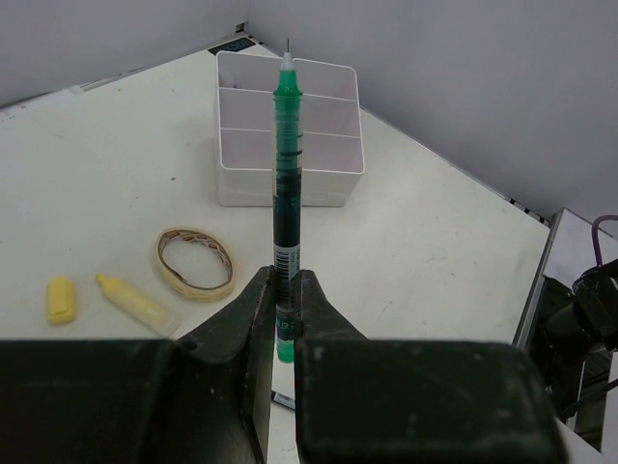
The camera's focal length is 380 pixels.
Could you figure out which of the spot at (339, 321) and the spot at (45, 43) is farther away?
the spot at (45, 43)
Of the spot at (490, 57) and the spot at (38, 194), which sits deeper in the scene?
The spot at (490, 57) is the more distant one.
Depth estimate for the spot at (316, 217), please. Give it in centimetres.
Somewhere near 53.2 cm.
The spot at (42, 75) is how far from the camera in centimetres?
Maybe 55.1 cm.
How much distance separates the camera from the spot at (404, 25) in centimetres?
It's 65.2 cm away.
Now find how far the spot at (45, 43) is from the spot at (316, 217). Give it in centimetres.
Roughly 45.3 cm in a straight line.
Calculate the distance from the spot at (339, 321) to the spot at (404, 25). Give it in centimetres.
That's roughly 70.0 cm.
Could you tell me how far apart the spot at (490, 57) and the spot at (42, 75) really are in centimetres?
That's roughly 68.9 cm.
